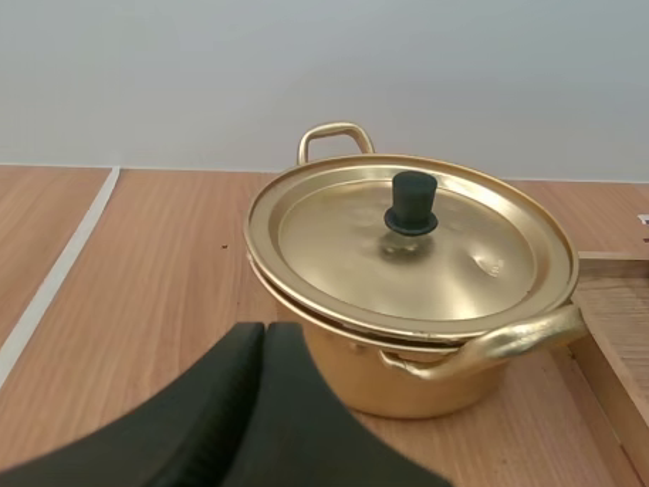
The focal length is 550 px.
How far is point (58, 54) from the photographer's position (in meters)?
0.428

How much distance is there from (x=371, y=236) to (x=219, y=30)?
9.45 inches

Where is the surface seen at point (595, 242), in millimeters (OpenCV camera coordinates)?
(208, -1, 422)

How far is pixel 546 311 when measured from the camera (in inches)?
9.28

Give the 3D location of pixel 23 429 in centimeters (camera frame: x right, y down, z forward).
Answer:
(-14.3, 8.8, 26.6)

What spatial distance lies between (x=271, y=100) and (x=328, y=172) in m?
0.150

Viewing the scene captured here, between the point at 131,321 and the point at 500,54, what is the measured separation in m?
0.341

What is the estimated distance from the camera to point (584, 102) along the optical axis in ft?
1.512

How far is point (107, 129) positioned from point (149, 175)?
0.052 m

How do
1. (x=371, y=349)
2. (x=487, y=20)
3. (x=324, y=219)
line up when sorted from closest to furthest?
(x=371, y=349)
(x=324, y=219)
(x=487, y=20)

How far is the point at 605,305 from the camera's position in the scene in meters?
0.346

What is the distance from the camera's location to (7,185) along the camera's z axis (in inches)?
17.87

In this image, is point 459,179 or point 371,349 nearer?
point 371,349

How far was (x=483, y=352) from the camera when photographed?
0.207 metres

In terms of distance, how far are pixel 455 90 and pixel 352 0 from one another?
0.113 m

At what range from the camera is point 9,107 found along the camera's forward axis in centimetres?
45.2

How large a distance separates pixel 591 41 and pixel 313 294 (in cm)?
34.2

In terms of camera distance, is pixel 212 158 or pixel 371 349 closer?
pixel 371 349

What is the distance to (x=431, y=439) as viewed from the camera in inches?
10.66

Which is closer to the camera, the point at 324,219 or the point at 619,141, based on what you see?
the point at 324,219

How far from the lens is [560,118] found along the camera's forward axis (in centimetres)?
46.9

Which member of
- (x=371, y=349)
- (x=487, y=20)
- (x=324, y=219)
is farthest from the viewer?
(x=487, y=20)

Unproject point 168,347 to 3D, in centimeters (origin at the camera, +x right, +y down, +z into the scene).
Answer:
(-8.7, 5.8, 31.4)
